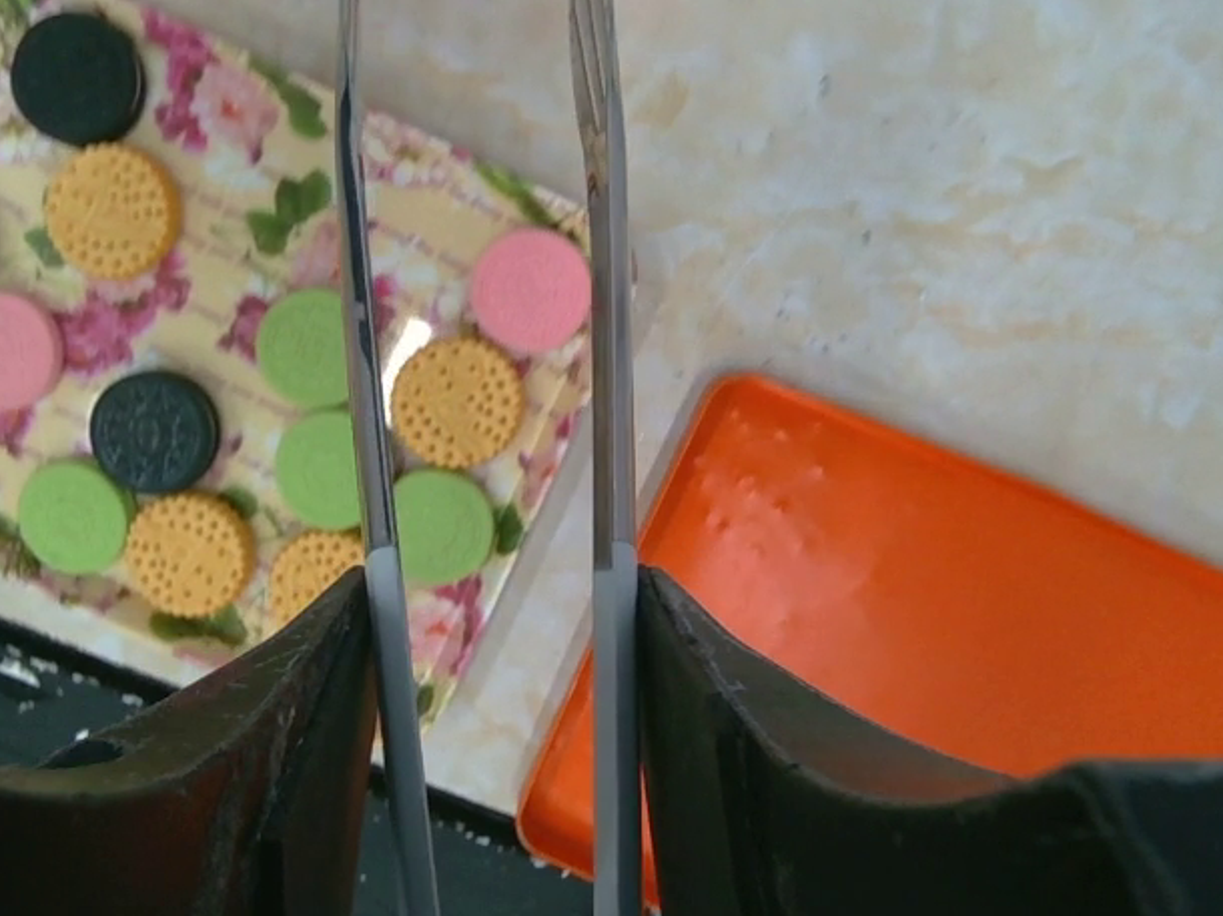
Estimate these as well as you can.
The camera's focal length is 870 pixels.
To end up at the pink cookie near (530, 285), should the orange cookie near (111, 201) be nudged left or right?
Answer: right
Considering only the vertical axis of the image, is the pink cookie near (530, 285) down or up from the black cookie near (75, 75)?
Answer: down
Reply with right or left: which side of the black cookie near (75, 75) is the pink cookie near (530, 285) on in the image?
Answer: right
Is the orange cookie near (111, 201) less broad than 3 centimeters? (yes/no)
Answer: no
